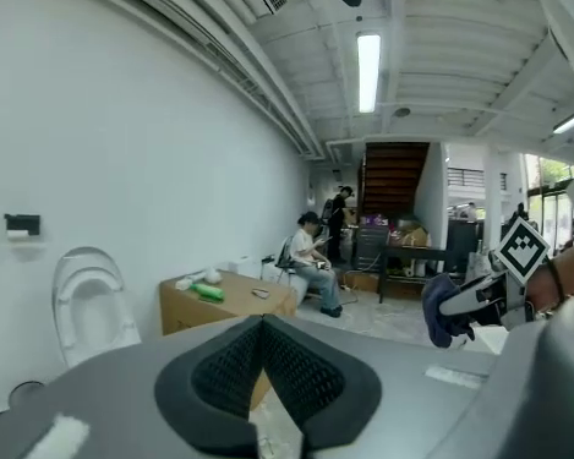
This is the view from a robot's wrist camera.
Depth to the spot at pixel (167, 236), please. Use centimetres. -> The depth is 110 cm.
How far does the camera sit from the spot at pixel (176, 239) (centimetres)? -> Roughly 117 cm.
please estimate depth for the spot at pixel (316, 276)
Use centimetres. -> The camera is 217 cm from the spot at pixel (316, 276).
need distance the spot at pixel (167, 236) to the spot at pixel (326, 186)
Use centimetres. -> I'd say 439 cm.
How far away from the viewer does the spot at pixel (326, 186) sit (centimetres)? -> About 489 cm.
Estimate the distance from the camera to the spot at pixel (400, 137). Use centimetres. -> Approximately 275 cm.
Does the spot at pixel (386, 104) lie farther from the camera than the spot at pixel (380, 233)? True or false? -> false
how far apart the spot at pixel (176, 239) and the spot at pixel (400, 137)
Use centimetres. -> 356 cm or so.
